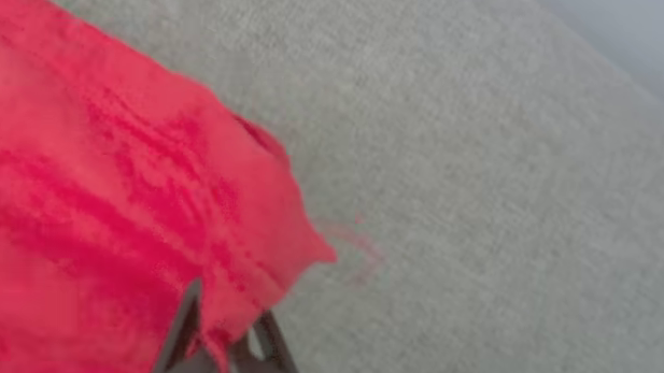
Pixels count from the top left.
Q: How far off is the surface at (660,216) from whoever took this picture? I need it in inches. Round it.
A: 10
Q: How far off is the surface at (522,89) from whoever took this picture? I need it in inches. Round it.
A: 9
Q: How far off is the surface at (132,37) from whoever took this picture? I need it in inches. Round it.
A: 7
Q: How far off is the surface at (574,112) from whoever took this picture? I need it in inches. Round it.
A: 10
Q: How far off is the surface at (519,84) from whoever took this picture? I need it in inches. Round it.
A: 9
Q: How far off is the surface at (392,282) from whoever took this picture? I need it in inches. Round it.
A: 8
